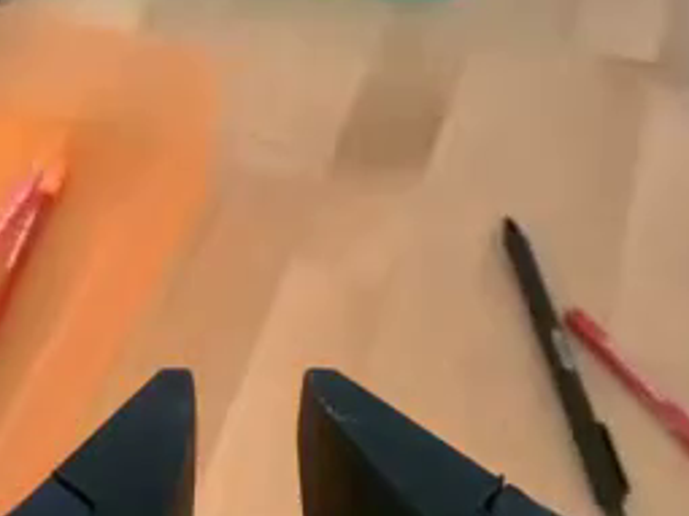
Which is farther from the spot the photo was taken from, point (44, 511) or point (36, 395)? point (36, 395)
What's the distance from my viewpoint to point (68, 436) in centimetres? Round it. 37 centimeters
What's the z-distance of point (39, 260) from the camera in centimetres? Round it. 42 centimeters
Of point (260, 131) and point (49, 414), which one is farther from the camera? point (260, 131)
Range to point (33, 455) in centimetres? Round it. 36 centimeters
